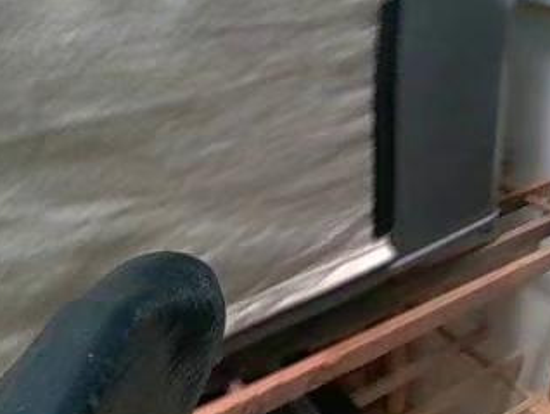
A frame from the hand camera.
1. If you measured straight from the surface at (x=306, y=97) to the surface at (x=396, y=108) with a ruler, what would you get (metres)? No need to be exact. Number only.
0.06
2. Report the depth value at the surface at (x=306, y=97). I need it in metres. No need to be exact. Number only.
0.30
3. Which is at less depth: the surface at (x=521, y=168) or the surface at (x=471, y=163)?
surface at (x=471, y=163)
4. Which lies at a shorter distance from the camera: the surface at (x=412, y=307) or the surface at (x=396, y=108)?
surface at (x=396, y=108)
